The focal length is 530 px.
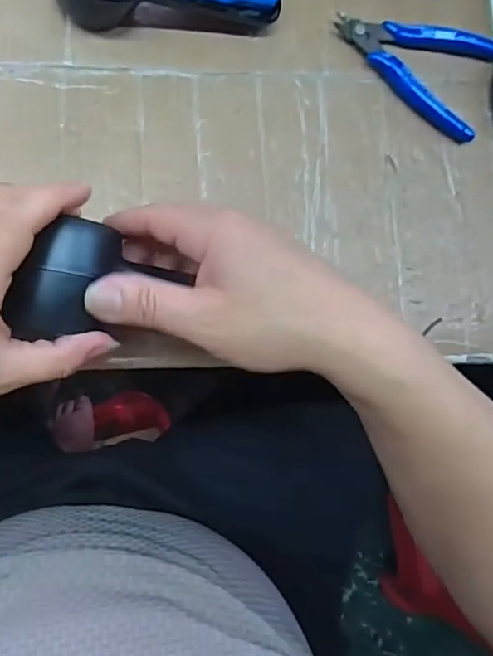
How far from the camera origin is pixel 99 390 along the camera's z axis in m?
1.023

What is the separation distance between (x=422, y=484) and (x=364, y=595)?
102.4 centimetres

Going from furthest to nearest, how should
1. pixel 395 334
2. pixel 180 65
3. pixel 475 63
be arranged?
pixel 475 63
pixel 180 65
pixel 395 334

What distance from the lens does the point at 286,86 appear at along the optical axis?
37.1 centimetres

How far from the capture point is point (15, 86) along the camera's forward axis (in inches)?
12.27

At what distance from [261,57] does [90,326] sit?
228mm

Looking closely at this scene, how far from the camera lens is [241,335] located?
247 millimetres

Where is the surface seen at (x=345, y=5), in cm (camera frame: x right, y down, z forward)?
(6.7, -23.1, 38.3)

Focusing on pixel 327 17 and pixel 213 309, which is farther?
pixel 327 17

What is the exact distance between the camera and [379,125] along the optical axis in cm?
38.6

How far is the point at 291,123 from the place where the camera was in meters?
0.369

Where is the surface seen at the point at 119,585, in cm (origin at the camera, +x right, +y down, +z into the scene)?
(-7.1, 13.9, 28.7)

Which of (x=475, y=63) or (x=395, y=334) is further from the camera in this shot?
(x=475, y=63)

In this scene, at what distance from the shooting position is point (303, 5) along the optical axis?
1.228 ft

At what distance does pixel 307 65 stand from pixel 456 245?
0.539 feet

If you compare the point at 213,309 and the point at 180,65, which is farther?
the point at 180,65

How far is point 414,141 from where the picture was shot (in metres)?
0.394

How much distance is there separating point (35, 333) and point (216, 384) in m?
0.306

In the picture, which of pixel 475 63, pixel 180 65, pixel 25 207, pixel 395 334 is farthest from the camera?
pixel 475 63

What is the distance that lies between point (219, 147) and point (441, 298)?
0.600 feet

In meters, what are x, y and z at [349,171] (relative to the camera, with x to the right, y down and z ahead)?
(0.067, -0.110, 0.379)

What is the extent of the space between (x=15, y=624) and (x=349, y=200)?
1.060 feet

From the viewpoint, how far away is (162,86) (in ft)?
1.125
